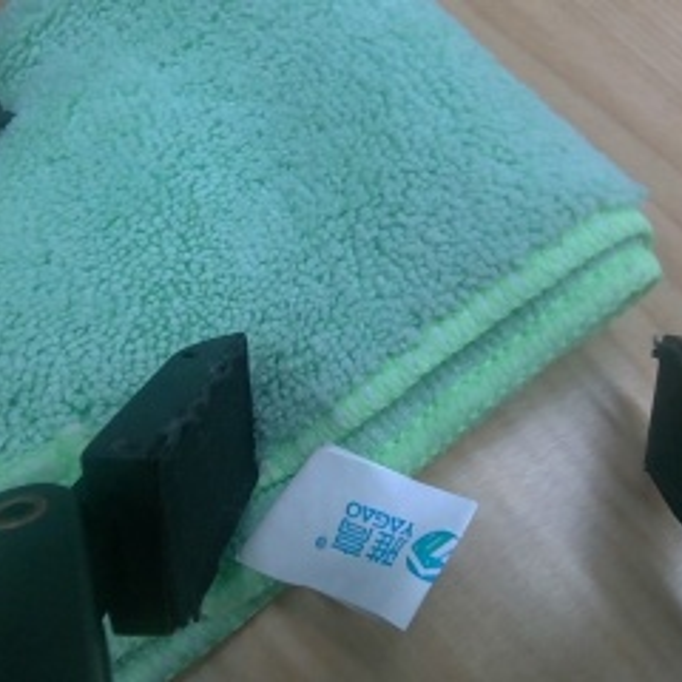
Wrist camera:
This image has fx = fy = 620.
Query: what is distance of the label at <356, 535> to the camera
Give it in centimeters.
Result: 9.9
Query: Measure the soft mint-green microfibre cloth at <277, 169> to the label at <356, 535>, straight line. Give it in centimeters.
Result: 6.1
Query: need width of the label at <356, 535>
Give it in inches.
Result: 0.8
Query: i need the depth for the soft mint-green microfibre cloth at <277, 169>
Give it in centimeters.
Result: 10.0
